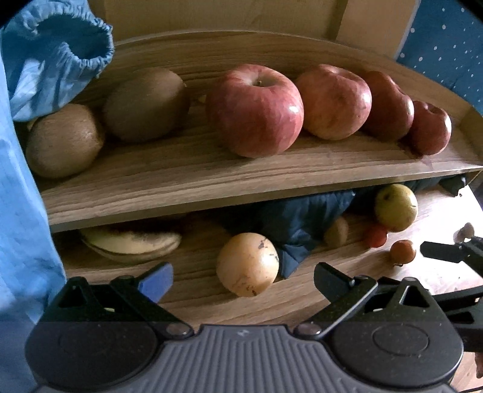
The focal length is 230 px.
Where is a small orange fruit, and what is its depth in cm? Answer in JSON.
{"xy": [403, 251], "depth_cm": 18.5}
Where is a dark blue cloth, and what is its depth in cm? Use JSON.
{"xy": [301, 220], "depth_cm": 18.2}
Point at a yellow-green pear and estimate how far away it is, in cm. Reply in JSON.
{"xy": [395, 206], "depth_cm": 18.6}
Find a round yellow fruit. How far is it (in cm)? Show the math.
Position in the image: (247, 264)
Edges: (228, 290), (267, 238)
Span in pixels = √((267 − 228)² + (290 − 238)²) = 65 px
Real span ≈ 4.8 cm
Distance from the camera = focal length × real span ÷ span in pixels = 230 × 4.8 ÷ 65 = 17.0 cm
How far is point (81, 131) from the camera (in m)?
0.120
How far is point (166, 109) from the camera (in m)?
0.138
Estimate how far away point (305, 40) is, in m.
0.173
